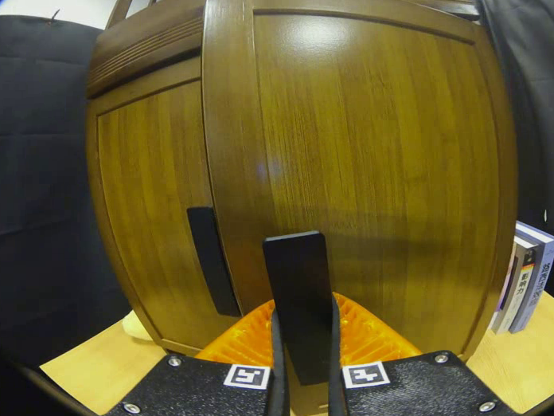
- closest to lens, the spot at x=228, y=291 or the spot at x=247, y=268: The spot at x=247, y=268
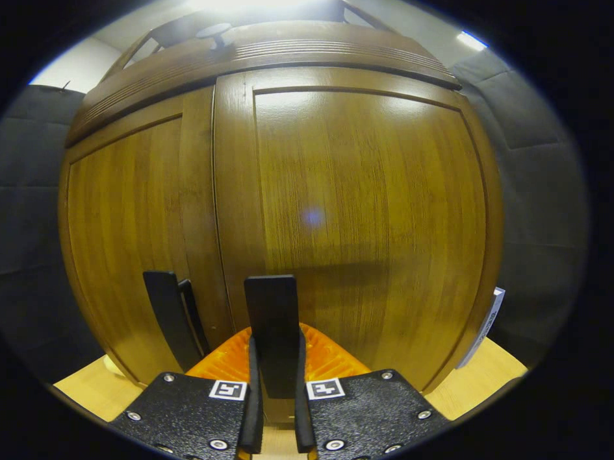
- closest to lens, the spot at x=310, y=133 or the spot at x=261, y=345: The spot at x=261, y=345
